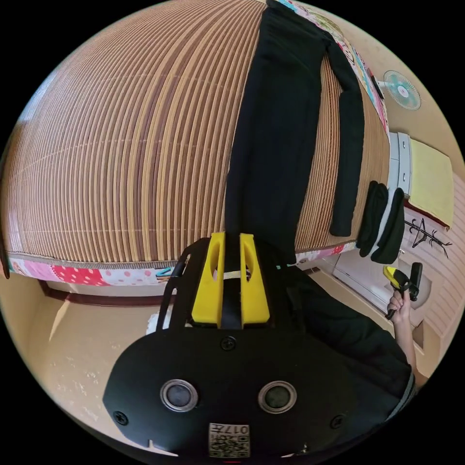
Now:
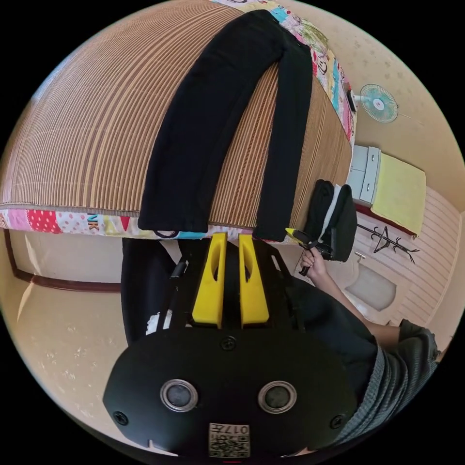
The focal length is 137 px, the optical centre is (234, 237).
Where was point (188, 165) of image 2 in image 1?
[282, 198]
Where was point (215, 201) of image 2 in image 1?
[300, 229]
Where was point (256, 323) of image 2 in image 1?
on the gripper
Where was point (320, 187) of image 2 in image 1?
[376, 190]
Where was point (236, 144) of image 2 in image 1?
[316, 162]
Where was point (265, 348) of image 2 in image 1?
on the gripper
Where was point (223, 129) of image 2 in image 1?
[309, 148]
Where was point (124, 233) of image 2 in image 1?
hidden
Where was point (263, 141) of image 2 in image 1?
[334, 154]
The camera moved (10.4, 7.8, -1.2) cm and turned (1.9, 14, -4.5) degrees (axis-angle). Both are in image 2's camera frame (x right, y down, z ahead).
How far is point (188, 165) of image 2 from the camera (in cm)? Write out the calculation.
Same point in image 1: (282, 198)
Lens distortion: too large to triangulate
Estimated depth ~ 20.7 cm
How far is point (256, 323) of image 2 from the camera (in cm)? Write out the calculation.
Same point in image 1: it moves with the camera, so can't triangulate
Estimated depth ~ 6.0 cm
